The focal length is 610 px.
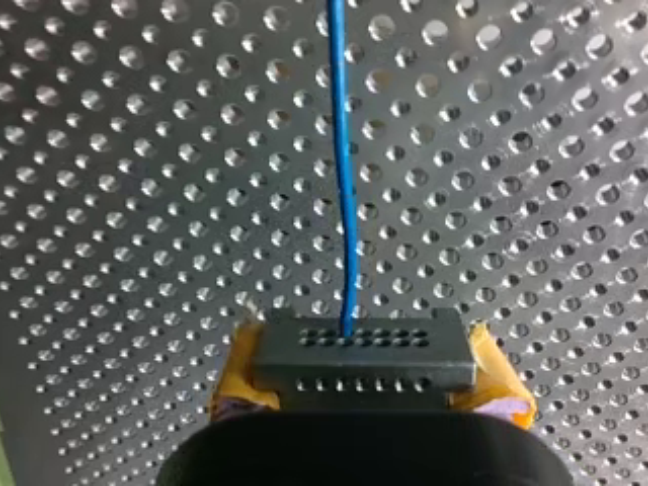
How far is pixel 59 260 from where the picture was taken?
1.048 ft

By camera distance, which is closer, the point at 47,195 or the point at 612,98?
the point at 612,98

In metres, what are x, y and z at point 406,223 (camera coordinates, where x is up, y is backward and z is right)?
(0.009, -0.275, 0.037)

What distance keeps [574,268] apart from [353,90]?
0.130m

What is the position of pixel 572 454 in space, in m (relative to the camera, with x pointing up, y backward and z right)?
(-0.122, -0.343, 0.143)

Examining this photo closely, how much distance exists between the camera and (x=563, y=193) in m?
0.257

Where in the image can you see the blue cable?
(345, 183)

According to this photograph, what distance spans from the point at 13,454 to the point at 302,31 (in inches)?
14.05

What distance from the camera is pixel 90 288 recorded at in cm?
32.7

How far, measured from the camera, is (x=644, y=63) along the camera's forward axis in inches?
8.75

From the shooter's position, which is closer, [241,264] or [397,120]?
[397,120]

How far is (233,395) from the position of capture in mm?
113

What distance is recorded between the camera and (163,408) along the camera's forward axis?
1.225 feet

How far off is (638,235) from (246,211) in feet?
0.581

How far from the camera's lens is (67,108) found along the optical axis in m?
0.270

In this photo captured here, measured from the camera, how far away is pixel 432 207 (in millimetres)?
269

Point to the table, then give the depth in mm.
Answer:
(580, 203), 257 mm

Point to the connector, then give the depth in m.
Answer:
(363, 351), 0.113 m

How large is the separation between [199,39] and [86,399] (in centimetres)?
24.1

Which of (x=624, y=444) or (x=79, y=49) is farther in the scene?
(x=624, y=444)
